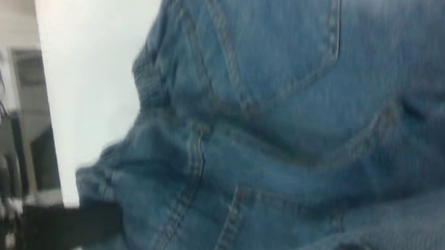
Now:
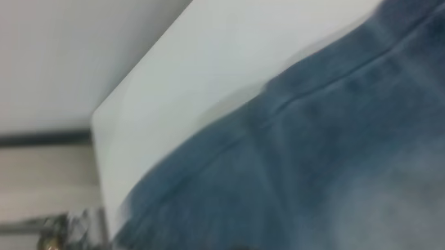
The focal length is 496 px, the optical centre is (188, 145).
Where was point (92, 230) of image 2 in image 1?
[9, 95]
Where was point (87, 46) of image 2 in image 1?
out of view
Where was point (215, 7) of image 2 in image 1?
out of view
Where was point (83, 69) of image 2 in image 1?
out of view
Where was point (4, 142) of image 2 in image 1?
out of view
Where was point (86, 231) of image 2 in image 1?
out of view
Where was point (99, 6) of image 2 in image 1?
out of view
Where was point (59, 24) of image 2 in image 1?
out of view
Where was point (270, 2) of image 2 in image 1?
out of view
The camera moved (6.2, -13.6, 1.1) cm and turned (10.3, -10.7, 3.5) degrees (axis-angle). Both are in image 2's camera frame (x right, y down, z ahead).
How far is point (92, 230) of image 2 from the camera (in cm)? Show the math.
In image 1: (9, 95)
Lens distortion: small
With the camera's turn undone = (9, 95) rotated by (-10.3, 10.7, -3.5) degrees = (108, 193)
Parallax in y = 193 − 230 = -37 px
Pixels from centre = 193 − 145 = 48 px
Depth = (focal length × move down − pixels from centre × move ahead) ÷ parallax = (496 × (-13.6) − 48 × 1.1) ÷ (-37) = (-6745.6 − 52.8) ÷ (-37) = -6798.4 ÷ (-37) = 183.7 cm
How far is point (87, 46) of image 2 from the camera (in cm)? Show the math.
In image 1: out of view, so can't triangulate
Estimated depth ≈ 55.7 cm
